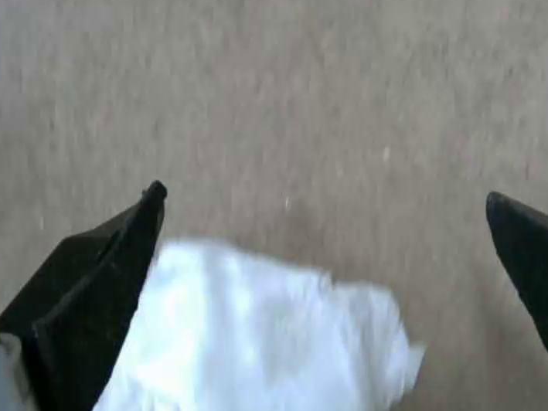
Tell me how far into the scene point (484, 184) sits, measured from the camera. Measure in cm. 17.6 cm.
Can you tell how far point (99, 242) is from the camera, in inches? 3.7 in.
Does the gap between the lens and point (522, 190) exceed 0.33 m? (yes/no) No.
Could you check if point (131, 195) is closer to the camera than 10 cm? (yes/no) No.
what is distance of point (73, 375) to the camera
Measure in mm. 80 mm.
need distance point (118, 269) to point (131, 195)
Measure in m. 0.124 m.
